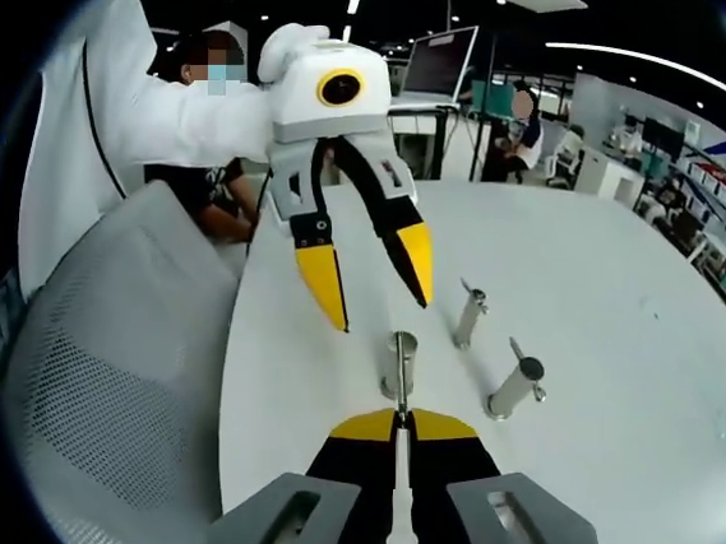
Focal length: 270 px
I want to know how far point (x=484, y=366) is from the camera. (Unit: cm) Round it. Just the number.
21
Compared with point (x=607, y=195), is point (x=300, y=365) farther from the camera? Answer yes or no.
no
When you look at this picture and think about how far things are from the camera, which would you say is nearer, point (x=556, y=344) or point (x=606, y=170)?
point (x=556, y=344)
